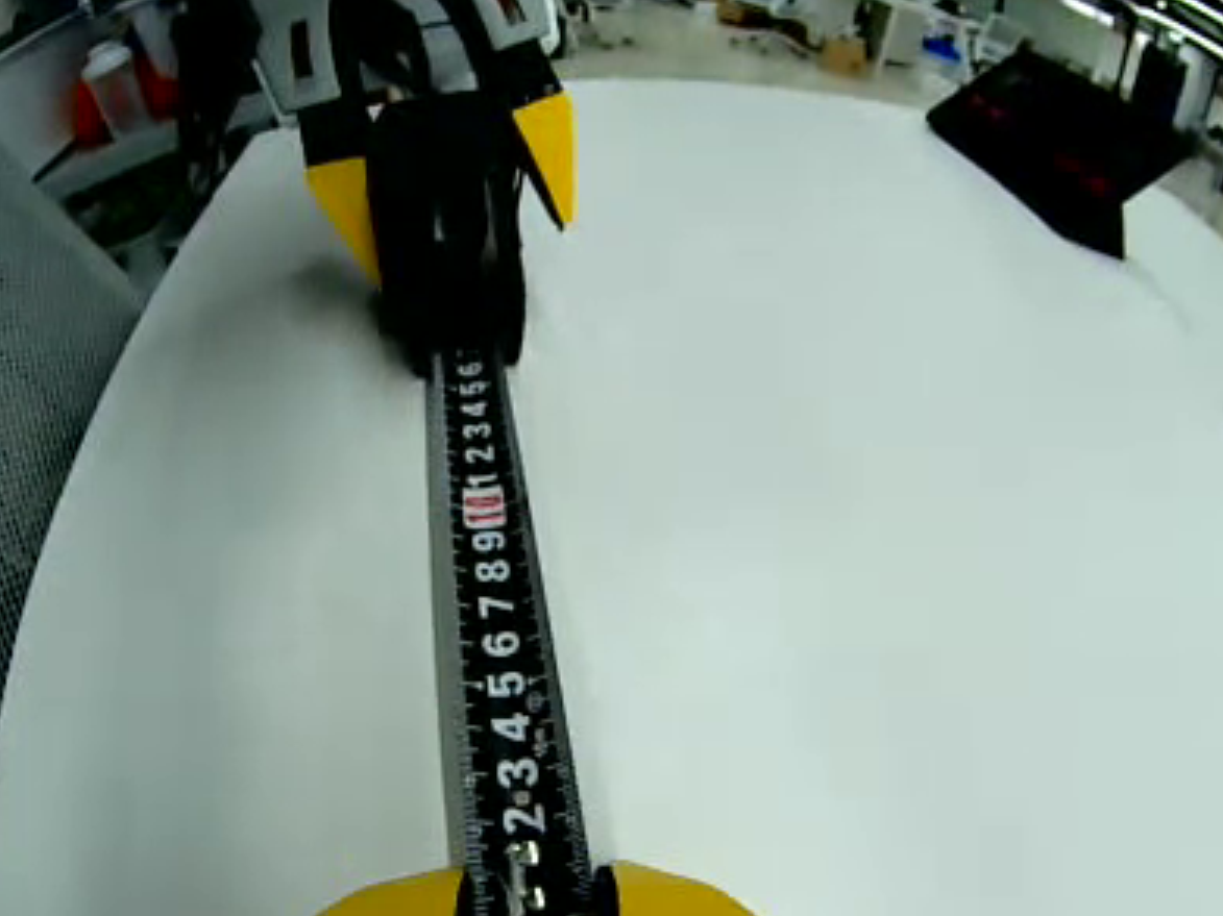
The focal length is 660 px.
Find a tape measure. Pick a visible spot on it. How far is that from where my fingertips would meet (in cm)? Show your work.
Where the fingertips would meet: pixel (554, 843), depth ≈ 12.5 cm
Tape measure: pixel (523, 848), depth ≈ 11.8 cm
Forward = object depth − fingertip depth = 11.8 − 12.5 = -0.7 cm
Right of the fingertips ≈ -0.6 cm
Down from the fingertips ≈ -0.3 cm
Distance = √(forward² + right² + down²) = √((-0.7)² + (-0.6)² + (-0.3)²) = 1.0 cm
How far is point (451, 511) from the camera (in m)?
0.17
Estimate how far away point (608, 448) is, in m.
0.20
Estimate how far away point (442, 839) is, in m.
0.13
